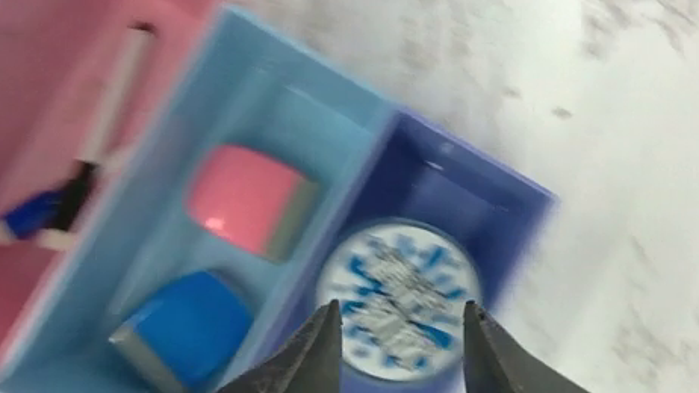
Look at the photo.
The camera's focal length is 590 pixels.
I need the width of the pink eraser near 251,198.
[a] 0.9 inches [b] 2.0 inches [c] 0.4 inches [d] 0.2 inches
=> [b]
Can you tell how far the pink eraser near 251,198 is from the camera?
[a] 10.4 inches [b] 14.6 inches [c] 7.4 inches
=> [a]
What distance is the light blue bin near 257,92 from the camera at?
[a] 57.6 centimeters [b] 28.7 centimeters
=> [b]
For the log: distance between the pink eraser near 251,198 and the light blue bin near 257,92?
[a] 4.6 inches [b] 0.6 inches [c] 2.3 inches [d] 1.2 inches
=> [c]
